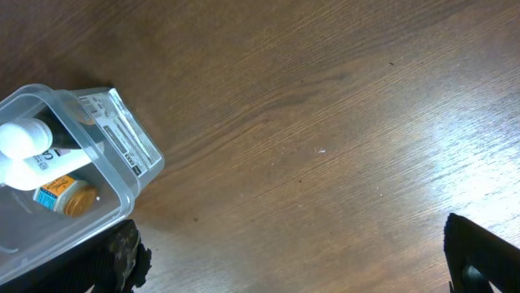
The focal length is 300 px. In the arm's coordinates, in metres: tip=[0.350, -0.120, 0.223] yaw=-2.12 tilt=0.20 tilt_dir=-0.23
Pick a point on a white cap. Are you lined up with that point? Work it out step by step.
White cap: at (23, 135)
Going straight down, the gripper lands at: (294, 109)
Offset right in the picture ≈ -0.205 m
Offset up in the picture ≈ -0.002 m
Picture right, in the arm's axes = (cos(yaw), sin(yaw)) = (cos(-2.12), sin(-2.12)) = (-0.522, -0.853)
Picture up, in the arm's axes = (-sin(yaw), cos(yaw)) = (0.853, -0.522)
Move = offset right * picture right + offset up * picture up = -0.205 * (-0.522, -0.853) + (-0.002) * (0.853, -0.522) = (0.105, 0.176) m
Goal = tip + move = (0.350, -0.120) + (0.105, 0.176) = (0.455, 0.056) m
Distance to move = sqrt(0.105^2 + 0.176^2) = 0.205 m
Lined up (within 0.02 m)? 0.205 >= 0.02, so no
